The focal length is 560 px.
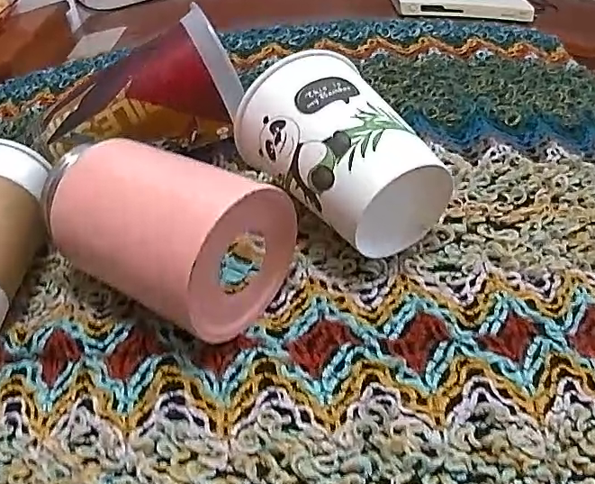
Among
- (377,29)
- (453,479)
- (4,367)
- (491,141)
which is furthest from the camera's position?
(377,29)

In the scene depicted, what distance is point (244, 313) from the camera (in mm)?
226

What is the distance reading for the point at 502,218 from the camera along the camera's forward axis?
0.875 feet

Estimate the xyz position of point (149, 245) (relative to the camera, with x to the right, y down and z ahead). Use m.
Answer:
(-0.053, 0.000, 0.198)

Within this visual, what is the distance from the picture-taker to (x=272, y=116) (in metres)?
0.24

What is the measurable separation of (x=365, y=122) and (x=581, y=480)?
0.530 feet

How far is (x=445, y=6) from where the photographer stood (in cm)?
117.7

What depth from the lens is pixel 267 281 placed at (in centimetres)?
23.3

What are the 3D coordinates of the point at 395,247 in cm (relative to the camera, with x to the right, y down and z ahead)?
(4.3, 0.2, 24.5)

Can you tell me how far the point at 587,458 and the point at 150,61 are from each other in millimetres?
270

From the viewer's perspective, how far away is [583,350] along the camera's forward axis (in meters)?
0.21

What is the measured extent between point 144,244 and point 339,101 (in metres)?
0.10

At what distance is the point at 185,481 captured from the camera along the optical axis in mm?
183

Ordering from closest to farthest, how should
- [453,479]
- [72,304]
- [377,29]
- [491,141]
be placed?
[453,479]
[72,304]
[491,141]
[377,29]

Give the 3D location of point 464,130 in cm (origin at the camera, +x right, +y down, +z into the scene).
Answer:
(9.8, -7.2, 32.6)

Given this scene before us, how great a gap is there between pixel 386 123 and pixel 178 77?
0.365 feet

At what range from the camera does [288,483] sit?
0.589ft

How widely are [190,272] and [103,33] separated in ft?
4.58

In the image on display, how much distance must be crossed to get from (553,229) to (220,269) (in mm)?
163

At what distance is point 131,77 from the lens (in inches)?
10.86

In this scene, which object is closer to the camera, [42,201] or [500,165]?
[42,201]

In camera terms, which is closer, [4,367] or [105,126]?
[4,367]

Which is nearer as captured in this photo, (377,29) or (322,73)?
(322,73)
